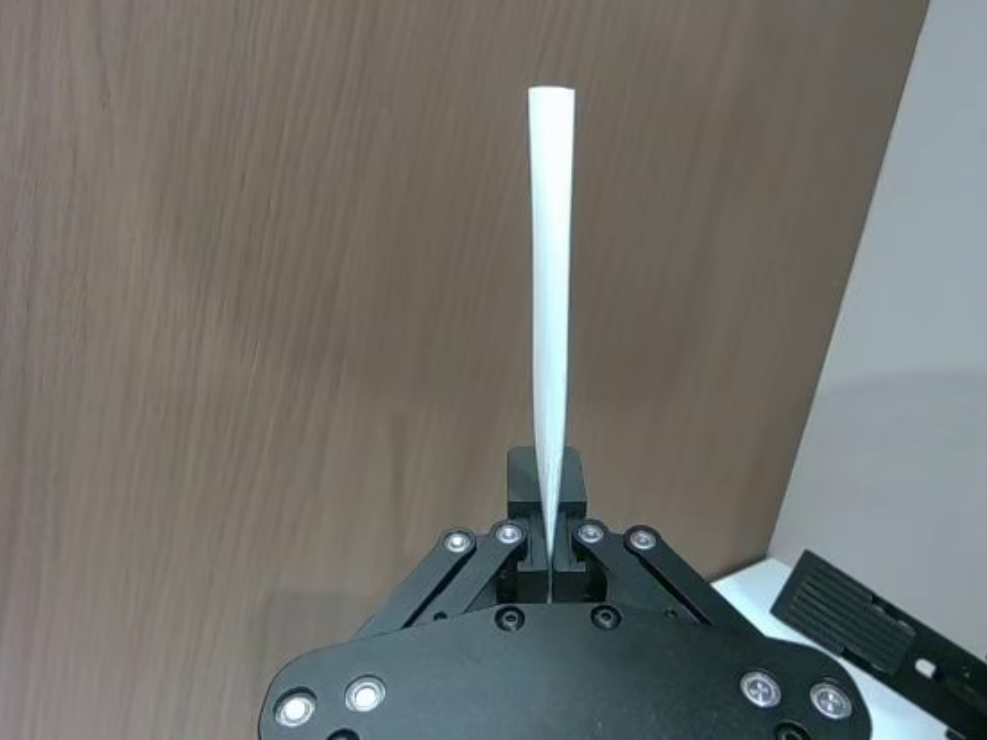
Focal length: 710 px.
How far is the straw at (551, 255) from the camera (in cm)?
15.5
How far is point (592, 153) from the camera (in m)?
0.386
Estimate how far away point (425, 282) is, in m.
0.338
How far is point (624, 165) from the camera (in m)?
0.409
